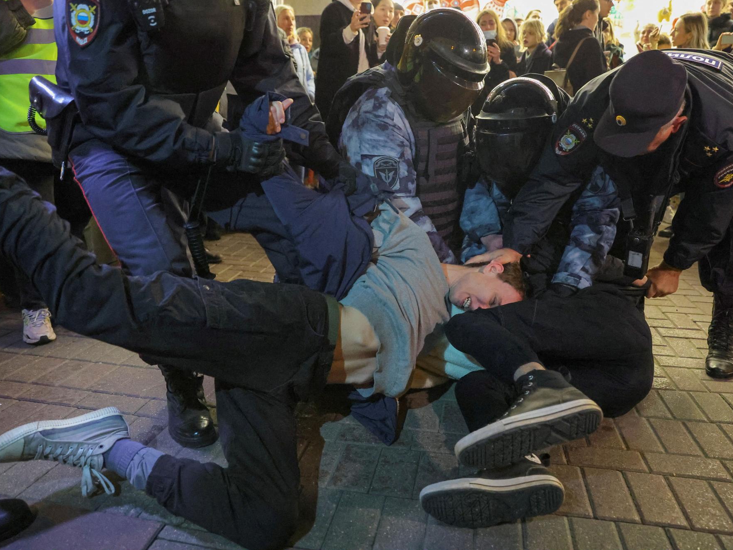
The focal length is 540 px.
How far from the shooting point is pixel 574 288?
8.72 ft

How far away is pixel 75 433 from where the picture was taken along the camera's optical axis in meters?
1.97

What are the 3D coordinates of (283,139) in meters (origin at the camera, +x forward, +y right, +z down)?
(2.35, -0.36, -0.59)

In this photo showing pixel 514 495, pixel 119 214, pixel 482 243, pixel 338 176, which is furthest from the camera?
pixel 482 243

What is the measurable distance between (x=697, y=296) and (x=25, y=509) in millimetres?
4303

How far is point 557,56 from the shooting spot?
187 inches

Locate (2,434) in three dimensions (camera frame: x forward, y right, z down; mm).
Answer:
(1968, -1293, 568)

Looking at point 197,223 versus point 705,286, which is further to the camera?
point 705,286

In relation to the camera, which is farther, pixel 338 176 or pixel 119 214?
pixel 338 176

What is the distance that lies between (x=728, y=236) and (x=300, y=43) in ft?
15.8

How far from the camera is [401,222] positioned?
244cm

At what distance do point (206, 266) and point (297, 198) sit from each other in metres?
0.54

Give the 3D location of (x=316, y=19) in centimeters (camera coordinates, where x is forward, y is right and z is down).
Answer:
(849, -77, -398)

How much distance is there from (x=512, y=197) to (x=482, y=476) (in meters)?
1.86

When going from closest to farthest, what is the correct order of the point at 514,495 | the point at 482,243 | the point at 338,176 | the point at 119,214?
1. the point at 514,495
2. the point at 119,214
3. the point at 338,176
4. the point at 482,243

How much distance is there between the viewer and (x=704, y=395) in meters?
2.67

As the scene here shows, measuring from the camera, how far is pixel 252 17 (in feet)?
7.49

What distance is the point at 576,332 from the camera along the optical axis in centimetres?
223

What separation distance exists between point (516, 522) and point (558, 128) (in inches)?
77.7

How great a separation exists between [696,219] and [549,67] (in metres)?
3.24

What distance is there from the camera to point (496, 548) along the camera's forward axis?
1.75 metres

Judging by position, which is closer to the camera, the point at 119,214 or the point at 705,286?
the point at 119,214

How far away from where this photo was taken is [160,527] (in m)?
1.85
